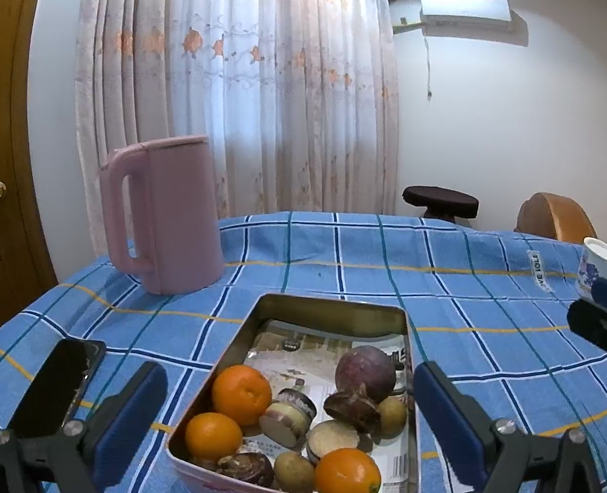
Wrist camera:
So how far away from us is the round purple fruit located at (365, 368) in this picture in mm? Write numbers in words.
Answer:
Two hundred millimetres
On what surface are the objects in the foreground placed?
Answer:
They are placed on a surface covered with a blue checked cloth.
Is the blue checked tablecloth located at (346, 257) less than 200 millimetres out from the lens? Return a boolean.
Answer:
False
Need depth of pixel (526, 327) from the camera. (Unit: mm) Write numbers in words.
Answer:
Three hundred one millimetres
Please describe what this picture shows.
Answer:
A rectangular container lined with newspaper holds oranges and other round items on a cloth-covered table, with a pink pitcher and a black phone nearby and gripper fingers visible in the foreground.
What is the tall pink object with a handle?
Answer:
A pitcher
